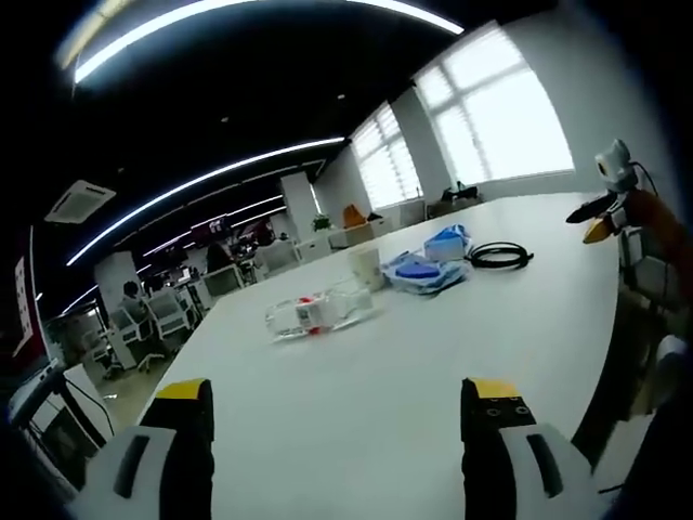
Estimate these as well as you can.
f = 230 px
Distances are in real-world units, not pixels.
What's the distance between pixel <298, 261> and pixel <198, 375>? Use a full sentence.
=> Taking depth into account, pixel <298, 261> and pixel <198, 375> are 256.5 cm apart.
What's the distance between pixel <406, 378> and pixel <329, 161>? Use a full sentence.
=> Taking depth into account, pixel <406, 378> and pixel <329, 161> are 615.4 cm apart.
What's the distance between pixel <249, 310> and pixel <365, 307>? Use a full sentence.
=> Taking depth into account, pixel <249, 310> and pixel <365, 307> are 43.1 cm apart.
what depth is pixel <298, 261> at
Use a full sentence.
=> From the lens, pixel <298, 261> is about 284.5 cm away.
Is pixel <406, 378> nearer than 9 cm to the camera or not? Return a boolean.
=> False
